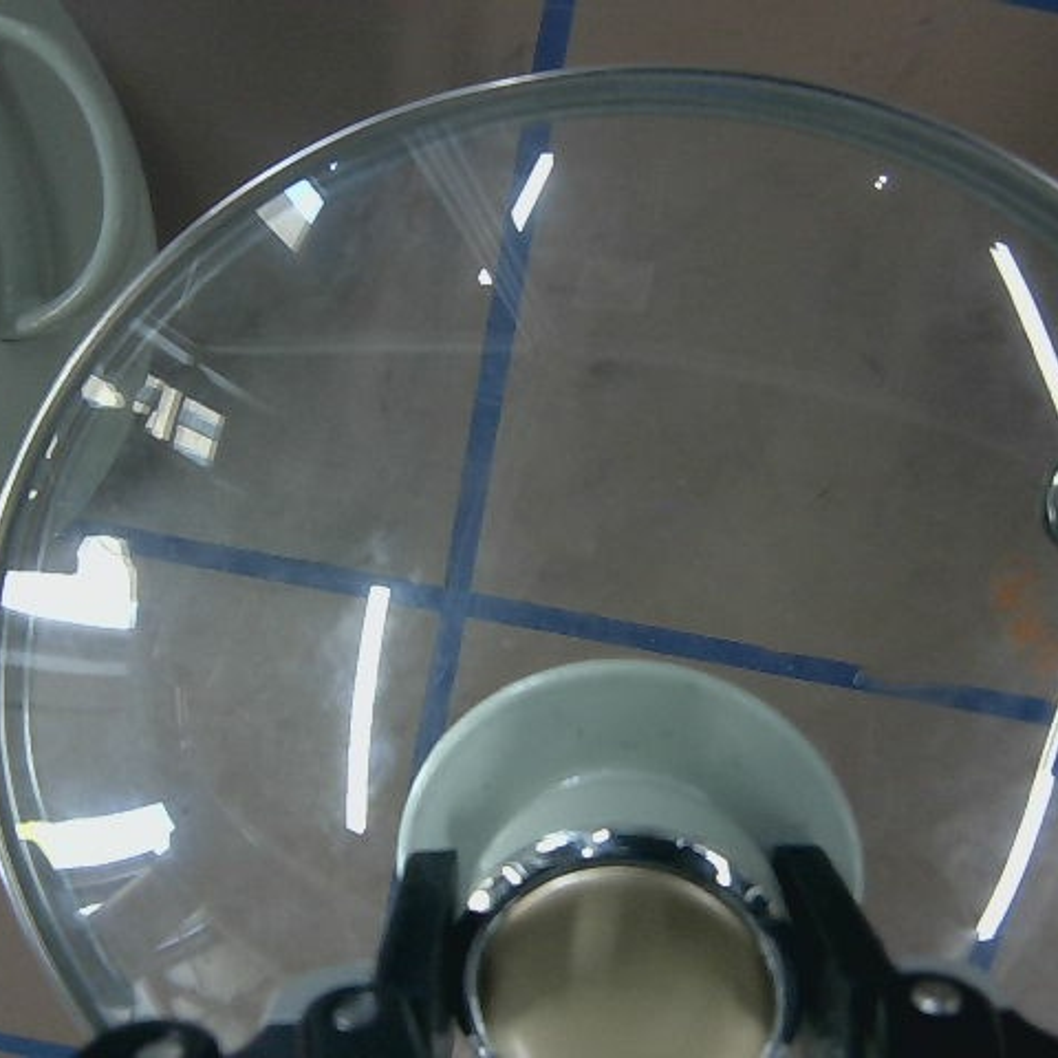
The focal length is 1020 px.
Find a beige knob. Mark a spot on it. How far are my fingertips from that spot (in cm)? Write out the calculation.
Where the fingertips would meet: at (613, 905), depth ≈ 16.0 cm
Beige knob: at (616, 959), depth ≈ 12.9 cm
Forward = object depth - fingertip depth = 12.9 - 16.0 = -3.1 cm
Right of the fingertips ≈ -0.2 cm
Down from the fingertips ≈ -0.4 cm
Distance = √(forward² + right² + down²) = √((-3.1)² + (-0.2)² + (-0.4)²) = 3.1 cm
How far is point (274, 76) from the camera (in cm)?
33.8
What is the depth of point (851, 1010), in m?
0.116
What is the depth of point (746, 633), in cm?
36.0
